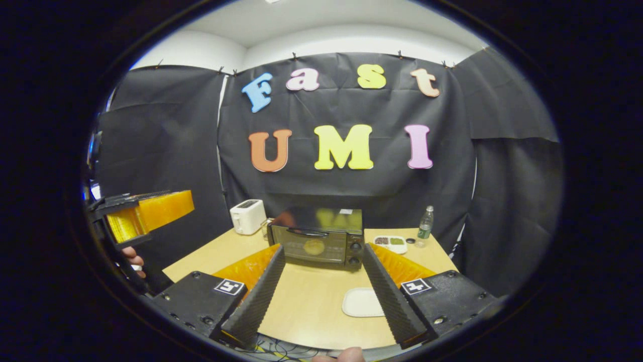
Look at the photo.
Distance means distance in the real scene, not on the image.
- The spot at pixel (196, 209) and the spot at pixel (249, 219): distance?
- Roughly 485 mm in a straight line.
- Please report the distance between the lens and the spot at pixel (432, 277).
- Maybe 67 mm.
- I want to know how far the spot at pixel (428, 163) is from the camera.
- Somewhere near 830 mm.
